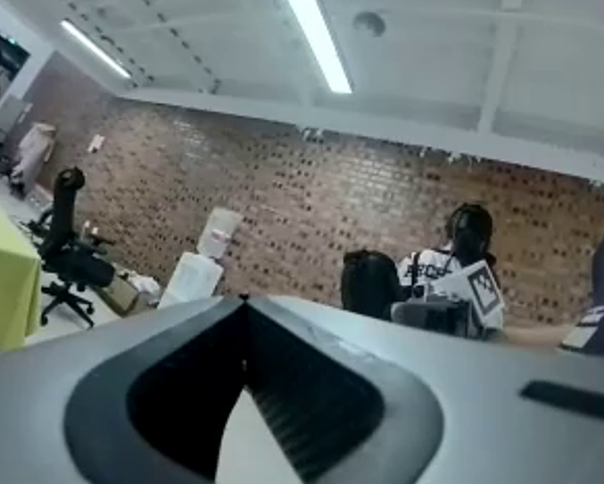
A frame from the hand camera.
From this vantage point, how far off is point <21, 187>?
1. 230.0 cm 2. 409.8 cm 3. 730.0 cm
2.
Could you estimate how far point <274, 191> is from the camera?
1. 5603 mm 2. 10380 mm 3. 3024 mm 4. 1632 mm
3.
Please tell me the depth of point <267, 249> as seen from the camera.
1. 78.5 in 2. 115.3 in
2.
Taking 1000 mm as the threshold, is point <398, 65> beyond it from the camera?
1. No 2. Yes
2.
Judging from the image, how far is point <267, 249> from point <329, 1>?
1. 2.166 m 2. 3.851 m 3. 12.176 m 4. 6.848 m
1.
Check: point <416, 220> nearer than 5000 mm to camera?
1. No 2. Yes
2.
